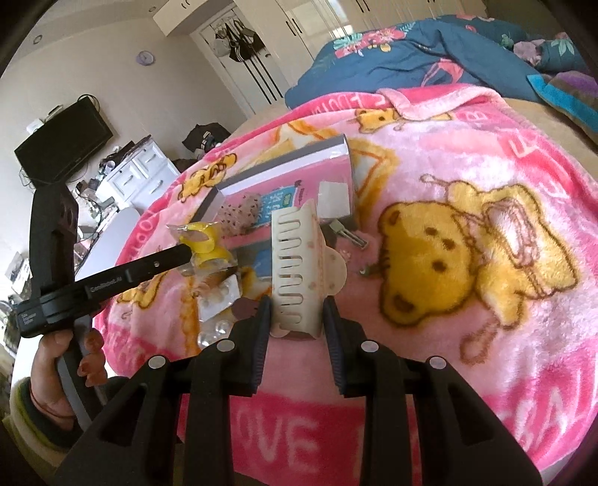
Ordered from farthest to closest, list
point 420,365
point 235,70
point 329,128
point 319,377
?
point 235,70 > point 329,128 > point 319,377 > point 420,365

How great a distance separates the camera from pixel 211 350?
7.3cm

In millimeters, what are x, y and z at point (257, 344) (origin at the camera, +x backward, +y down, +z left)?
(-83, 39, 16)

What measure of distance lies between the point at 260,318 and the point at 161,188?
168.0 centimetres

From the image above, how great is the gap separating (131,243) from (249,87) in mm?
3221

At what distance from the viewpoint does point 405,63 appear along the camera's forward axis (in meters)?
0.391

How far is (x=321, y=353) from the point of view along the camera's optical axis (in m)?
0.171

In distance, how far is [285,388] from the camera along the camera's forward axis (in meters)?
0.161

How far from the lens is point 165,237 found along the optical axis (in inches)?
20.30

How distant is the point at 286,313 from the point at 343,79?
0.598m

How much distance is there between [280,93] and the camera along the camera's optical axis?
9.222 ft

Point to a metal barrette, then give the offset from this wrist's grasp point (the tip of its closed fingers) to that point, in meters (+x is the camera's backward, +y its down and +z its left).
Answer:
[348, 233], offset (-0.077, -0.048, -0.046)

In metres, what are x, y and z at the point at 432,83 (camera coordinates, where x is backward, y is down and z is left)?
(-0.411, -0.426, -0.357)

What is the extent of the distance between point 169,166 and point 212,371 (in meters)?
1.831

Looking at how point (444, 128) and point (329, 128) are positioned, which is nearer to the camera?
point (444, 128)

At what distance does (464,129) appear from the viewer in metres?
0.242

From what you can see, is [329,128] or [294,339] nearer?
[294,339]

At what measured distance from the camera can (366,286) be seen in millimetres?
197
